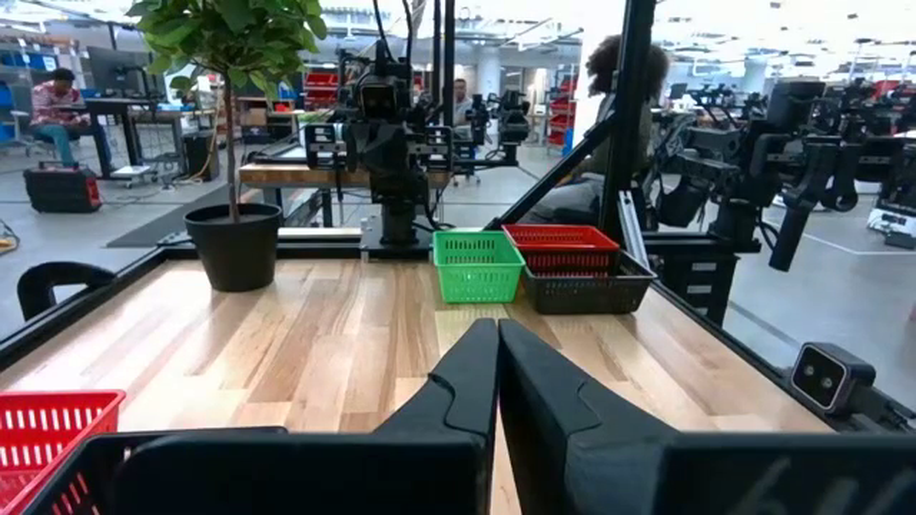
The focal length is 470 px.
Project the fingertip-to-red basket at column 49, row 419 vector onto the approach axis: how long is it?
~171 mm
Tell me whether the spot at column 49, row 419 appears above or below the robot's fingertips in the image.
Below
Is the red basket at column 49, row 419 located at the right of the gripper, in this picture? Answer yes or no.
No
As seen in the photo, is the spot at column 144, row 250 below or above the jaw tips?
Above
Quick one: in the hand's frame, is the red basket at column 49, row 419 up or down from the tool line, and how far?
Down by 163 mm
